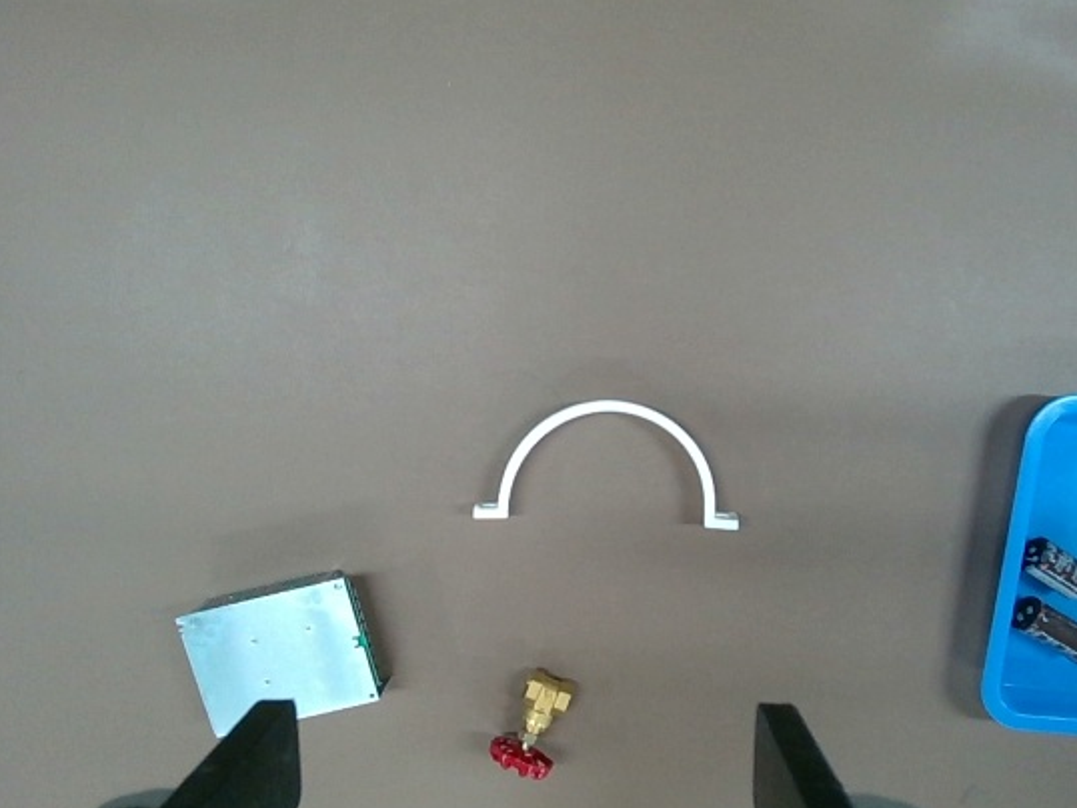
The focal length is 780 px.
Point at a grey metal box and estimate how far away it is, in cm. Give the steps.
Pixel: (285, 651)
Endpoints: (192, 673), (371, 632)
Apparent span = √((371 − 192)² + (673 − 632)²) = 184 px
Actual span ≈ 13.7 cm
Distance from the camera = focal length × actual span / apparent span = 780 × 13.7 / 184 = 58.1 cm
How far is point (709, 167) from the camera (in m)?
0.568
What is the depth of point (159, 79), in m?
0.551
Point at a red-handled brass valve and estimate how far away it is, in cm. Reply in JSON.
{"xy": [533, 725], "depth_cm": 59.5}
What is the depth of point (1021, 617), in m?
0.600
